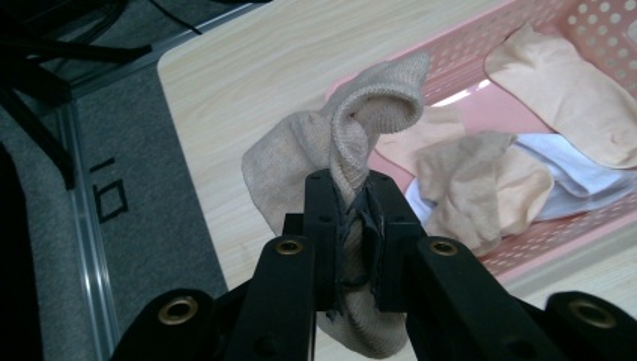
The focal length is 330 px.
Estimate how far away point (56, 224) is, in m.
1.13
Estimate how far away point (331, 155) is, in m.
0.11
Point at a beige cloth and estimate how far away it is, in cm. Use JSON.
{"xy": [537, 65], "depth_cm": 35.6}
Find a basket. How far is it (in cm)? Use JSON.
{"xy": [595, 23], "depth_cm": 33.1}
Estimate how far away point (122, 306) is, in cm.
102.9
